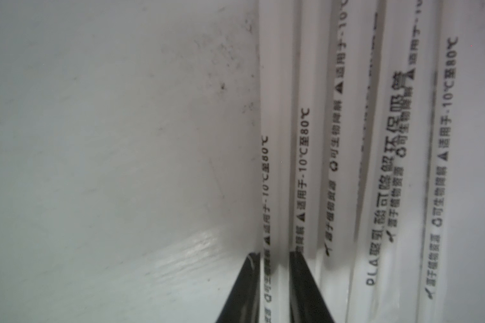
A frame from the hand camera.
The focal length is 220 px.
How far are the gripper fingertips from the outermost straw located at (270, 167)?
4 centimetres

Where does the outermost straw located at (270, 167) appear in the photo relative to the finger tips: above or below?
above

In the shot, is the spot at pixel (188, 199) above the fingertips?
yes

